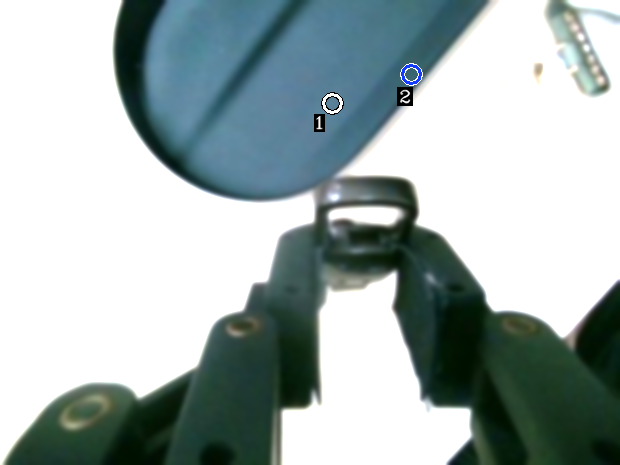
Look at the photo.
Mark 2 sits 25.6 cm from the camera.
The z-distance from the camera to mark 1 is 25.9 cm.
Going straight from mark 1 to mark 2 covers 5.2 cm.
